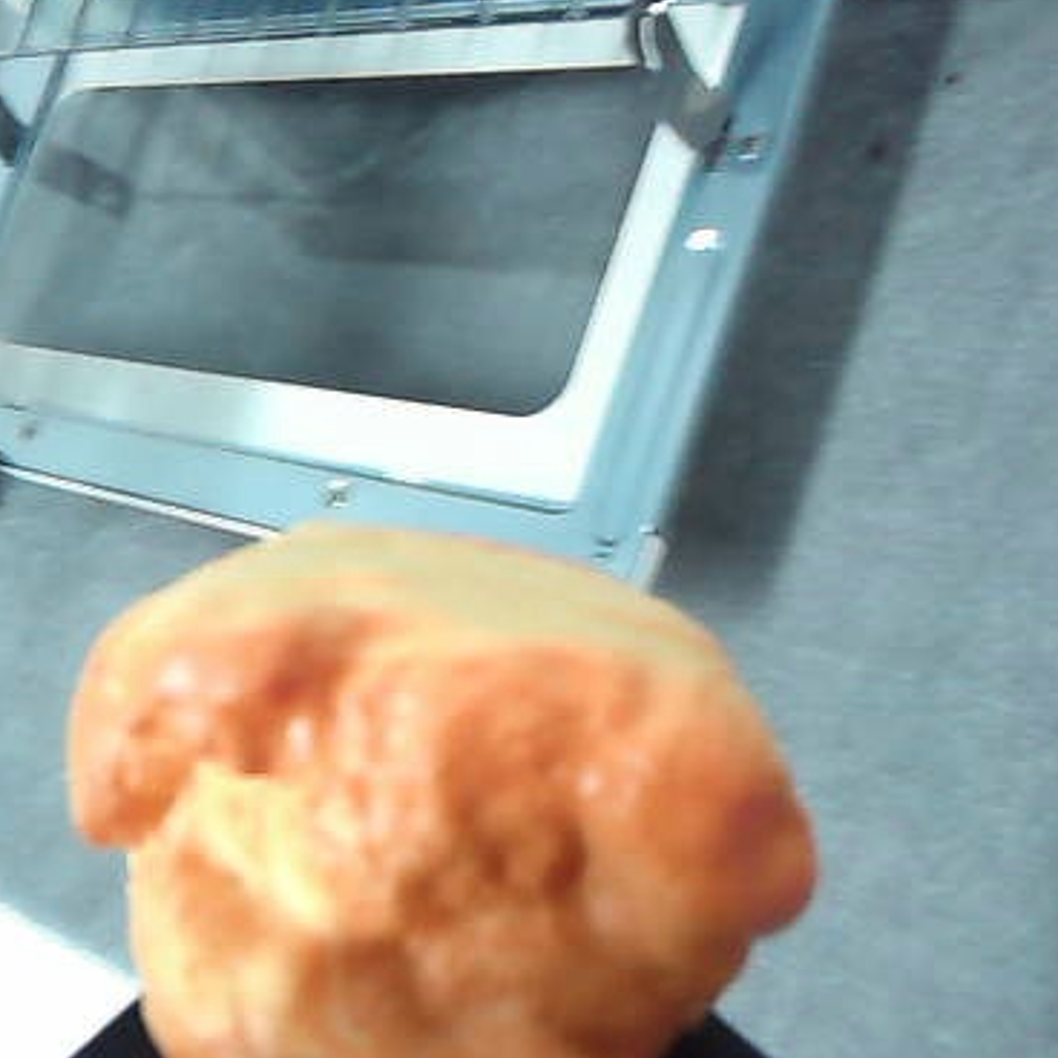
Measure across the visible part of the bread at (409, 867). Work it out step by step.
True span ≈ 4.6 cm
Edge pixels: (79, 685), (693, 1024)
Apparent span = sqrt((693 - 79)^2 + (1024 - 685)^2) = 701 px
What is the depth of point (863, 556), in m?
0.285
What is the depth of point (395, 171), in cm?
39.2
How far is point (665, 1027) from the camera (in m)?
0.082
